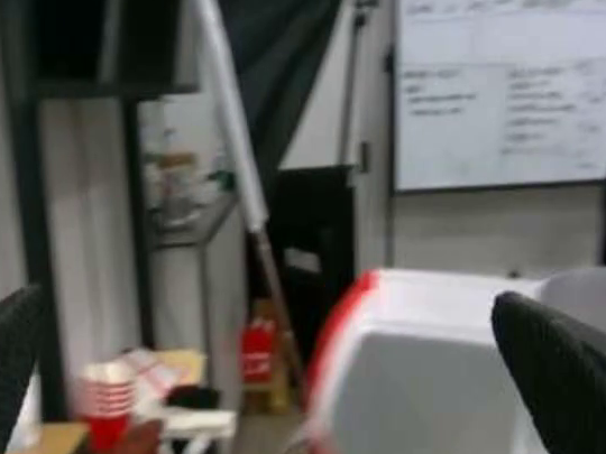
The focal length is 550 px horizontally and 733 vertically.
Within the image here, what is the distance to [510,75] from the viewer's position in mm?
2347

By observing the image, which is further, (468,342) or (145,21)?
(145,21)

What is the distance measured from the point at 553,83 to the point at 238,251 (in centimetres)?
137.0

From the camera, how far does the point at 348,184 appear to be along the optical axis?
2.519 metres

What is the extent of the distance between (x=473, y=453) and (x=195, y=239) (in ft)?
4.554

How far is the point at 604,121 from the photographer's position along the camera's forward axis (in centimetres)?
239.1

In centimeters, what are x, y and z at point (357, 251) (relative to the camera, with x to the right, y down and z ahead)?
(24.6, 9.3, 267.3)

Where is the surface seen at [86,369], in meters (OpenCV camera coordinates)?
(-0.450, 0.222, 1.067)

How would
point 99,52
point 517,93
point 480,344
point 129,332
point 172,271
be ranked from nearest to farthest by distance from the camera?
point 480,344
point 99,52
point 129,332
point 172,271
point 517,93

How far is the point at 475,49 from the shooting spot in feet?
7.630

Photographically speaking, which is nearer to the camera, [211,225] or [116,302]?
[116,302]

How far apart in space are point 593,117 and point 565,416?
100.49 inches

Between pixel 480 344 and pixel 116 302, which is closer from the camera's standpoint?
pixel 480 344

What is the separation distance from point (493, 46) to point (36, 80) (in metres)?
1.982

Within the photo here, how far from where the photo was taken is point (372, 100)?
2587 millimetres

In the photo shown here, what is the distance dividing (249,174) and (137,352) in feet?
1.466

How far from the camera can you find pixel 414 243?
2.768m

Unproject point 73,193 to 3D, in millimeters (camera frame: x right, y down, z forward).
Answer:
(-461, -52, 1040)

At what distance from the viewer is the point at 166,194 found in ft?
5.785

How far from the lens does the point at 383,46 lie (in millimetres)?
2537

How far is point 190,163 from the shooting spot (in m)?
2.427

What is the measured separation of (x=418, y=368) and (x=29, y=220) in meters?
0.654

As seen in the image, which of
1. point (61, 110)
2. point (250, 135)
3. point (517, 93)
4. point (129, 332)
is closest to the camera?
point (61, 110)
